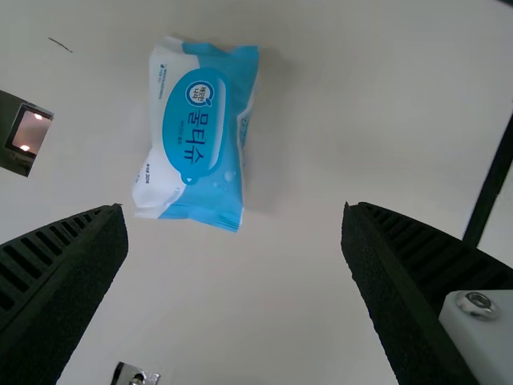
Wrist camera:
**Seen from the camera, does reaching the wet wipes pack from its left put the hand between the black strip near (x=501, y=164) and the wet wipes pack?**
no

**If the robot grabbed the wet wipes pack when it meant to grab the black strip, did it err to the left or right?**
left

